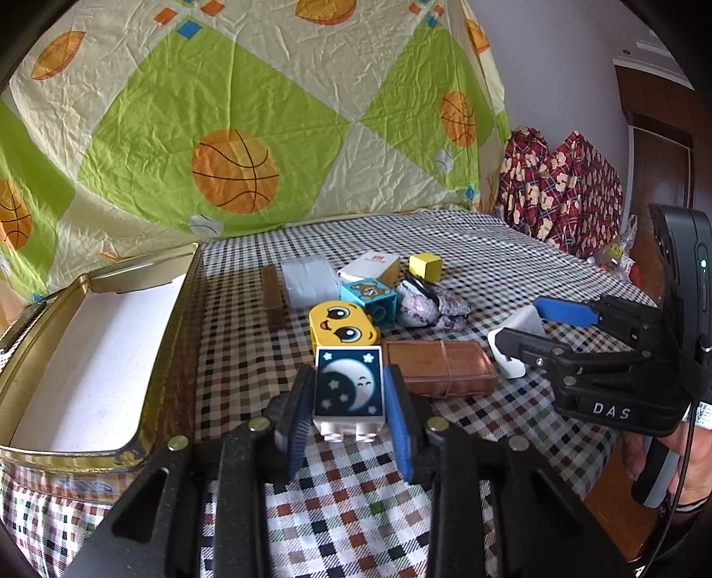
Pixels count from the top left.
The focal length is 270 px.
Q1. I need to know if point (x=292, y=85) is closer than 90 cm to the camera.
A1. Yes

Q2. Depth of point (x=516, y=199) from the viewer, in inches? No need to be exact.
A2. 27 in or so.

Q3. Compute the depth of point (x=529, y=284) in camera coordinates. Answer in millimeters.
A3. 294 mm.

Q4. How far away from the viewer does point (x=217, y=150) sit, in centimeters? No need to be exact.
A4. Approximately 36 cm.

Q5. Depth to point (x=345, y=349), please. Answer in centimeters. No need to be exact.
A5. That's 13 cm.

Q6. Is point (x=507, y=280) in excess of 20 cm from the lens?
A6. Yes

